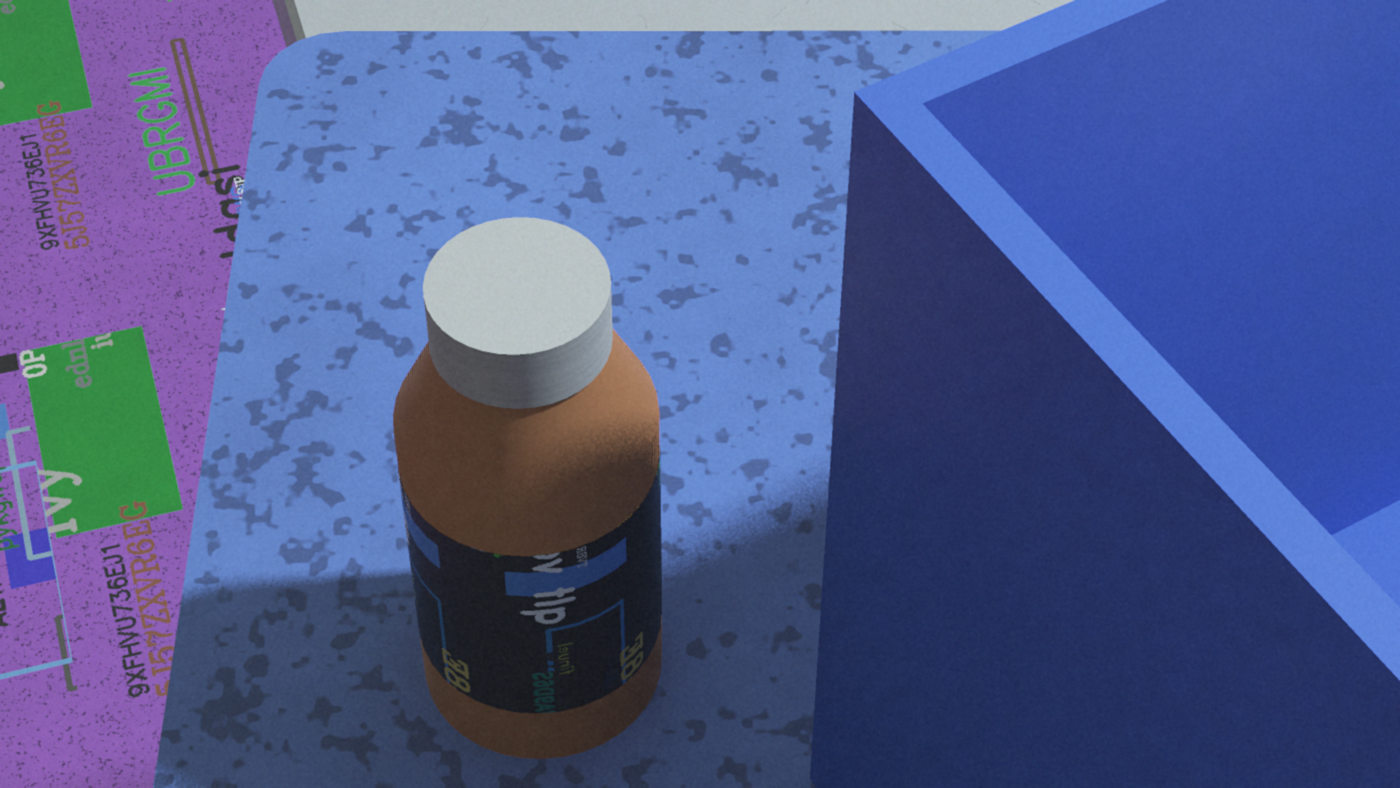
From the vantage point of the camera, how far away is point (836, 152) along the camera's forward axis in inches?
23.33

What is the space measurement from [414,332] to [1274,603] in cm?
27.8

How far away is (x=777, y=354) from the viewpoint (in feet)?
1.815

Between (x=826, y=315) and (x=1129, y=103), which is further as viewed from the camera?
(x=826, y=315)

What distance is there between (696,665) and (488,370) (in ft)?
0.345

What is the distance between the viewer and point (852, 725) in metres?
0.455

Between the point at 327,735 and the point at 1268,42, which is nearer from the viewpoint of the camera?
the point at 1268,42

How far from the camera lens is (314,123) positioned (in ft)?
1.962

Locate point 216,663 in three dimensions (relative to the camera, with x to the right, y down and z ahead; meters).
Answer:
(-0.091, 0.051, 0.502)

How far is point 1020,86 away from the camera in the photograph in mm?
364

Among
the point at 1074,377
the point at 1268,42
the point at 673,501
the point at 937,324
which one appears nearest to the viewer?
the point at 1074,377

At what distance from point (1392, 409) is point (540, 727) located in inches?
6.64

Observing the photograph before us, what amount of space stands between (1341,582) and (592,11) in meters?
0.353

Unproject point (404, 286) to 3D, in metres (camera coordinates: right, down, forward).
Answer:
(-0.063, -0.023, 0.565)

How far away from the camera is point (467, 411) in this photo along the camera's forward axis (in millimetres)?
428

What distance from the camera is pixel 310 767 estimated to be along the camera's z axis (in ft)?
1.597

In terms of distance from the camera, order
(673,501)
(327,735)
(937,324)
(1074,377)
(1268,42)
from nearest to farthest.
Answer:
(1074,377) → (937,324) → (1268,42) → (327,735) → (673,501)

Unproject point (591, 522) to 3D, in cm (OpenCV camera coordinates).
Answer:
(-1.8, 2.1, 44.0)

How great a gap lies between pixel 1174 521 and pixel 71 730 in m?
1.195

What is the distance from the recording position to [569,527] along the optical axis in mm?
438

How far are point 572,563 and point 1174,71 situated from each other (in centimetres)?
13.3

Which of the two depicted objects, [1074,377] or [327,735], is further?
[327,735]

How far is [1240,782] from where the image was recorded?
1.108 ft
